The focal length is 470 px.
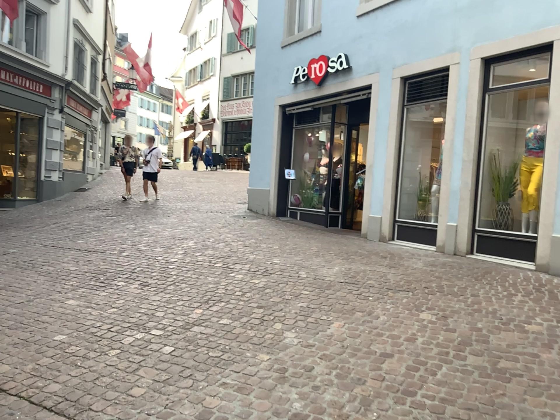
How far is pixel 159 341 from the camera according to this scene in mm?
3432

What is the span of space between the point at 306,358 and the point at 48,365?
170 cm

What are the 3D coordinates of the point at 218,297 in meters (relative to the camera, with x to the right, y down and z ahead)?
(-0.53, 0.82, 4.38)

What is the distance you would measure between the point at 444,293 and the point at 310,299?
1278mm

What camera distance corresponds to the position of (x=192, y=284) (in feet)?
15.8

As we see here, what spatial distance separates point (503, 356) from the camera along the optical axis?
3074 millimetres

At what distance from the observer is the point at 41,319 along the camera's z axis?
391 cm

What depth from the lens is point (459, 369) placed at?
2902mm

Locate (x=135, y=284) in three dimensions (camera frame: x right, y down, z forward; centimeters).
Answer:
(-145, 77, 486)

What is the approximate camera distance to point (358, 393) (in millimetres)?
2629

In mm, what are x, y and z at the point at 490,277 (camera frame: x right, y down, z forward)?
(2258, 711, 4922)

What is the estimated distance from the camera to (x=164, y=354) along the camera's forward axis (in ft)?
10.5

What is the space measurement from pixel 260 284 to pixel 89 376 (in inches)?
83.6

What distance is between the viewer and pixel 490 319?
12.2 feet

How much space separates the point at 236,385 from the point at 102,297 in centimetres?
223

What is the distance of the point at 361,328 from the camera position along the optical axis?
3594 millimetres
